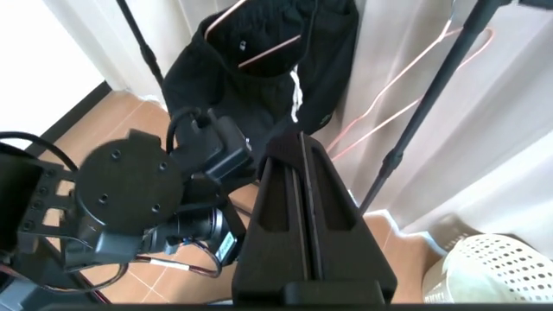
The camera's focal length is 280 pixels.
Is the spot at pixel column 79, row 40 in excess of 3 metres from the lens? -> No.
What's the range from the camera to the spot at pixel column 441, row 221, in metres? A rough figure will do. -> 1.16 metres.
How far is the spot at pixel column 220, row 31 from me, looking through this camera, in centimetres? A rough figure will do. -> 50 centimetres.
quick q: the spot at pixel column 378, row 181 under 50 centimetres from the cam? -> No.
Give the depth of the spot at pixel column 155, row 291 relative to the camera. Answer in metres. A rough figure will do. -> 1.23 metres.
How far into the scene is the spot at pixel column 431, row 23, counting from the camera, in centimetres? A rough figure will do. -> 59 centimetres.
